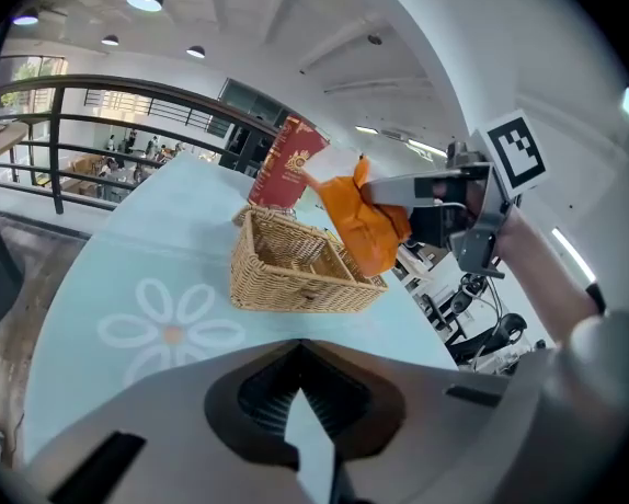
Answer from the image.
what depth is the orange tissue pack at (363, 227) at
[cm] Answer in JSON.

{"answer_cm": 16.4}

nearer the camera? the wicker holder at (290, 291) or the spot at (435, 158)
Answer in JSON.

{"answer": "wicker holder at (290, 291)"}

